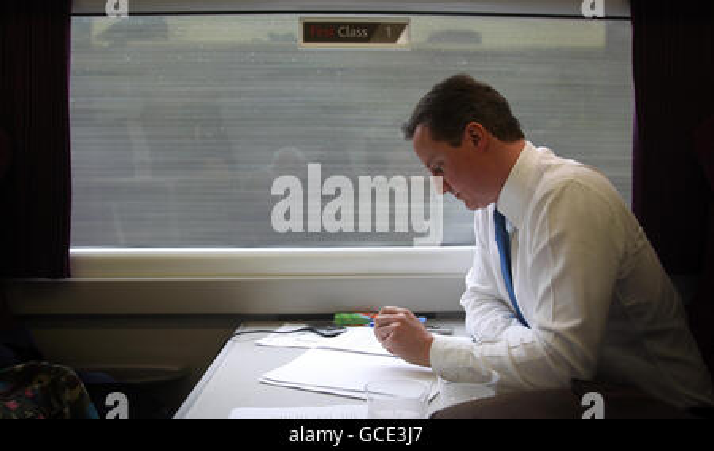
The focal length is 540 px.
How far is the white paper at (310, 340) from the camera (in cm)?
154.4
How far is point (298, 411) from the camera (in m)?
1.03
